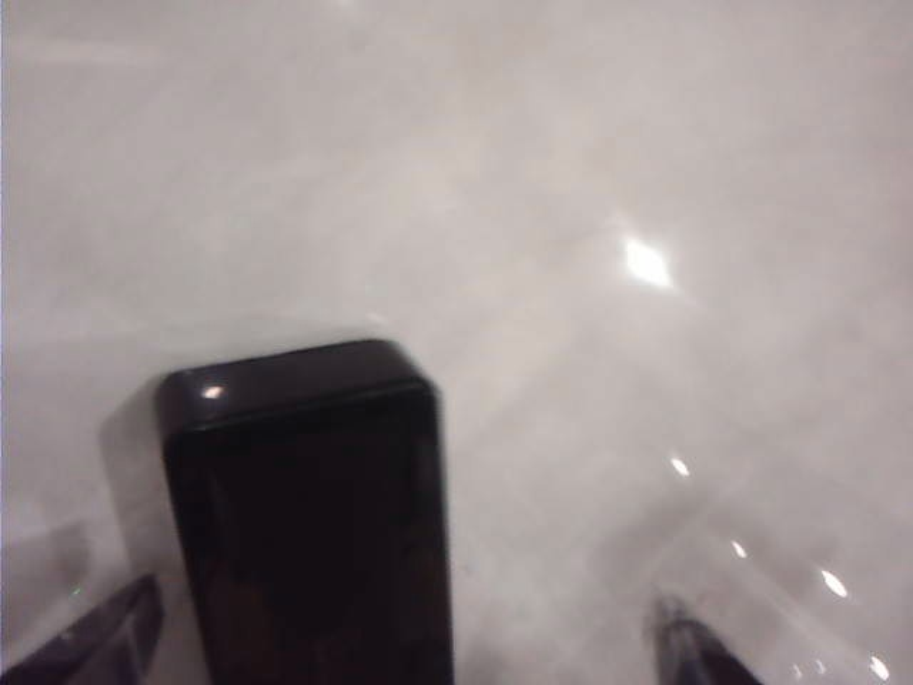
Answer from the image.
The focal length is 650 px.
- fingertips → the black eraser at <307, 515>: 1.5 in
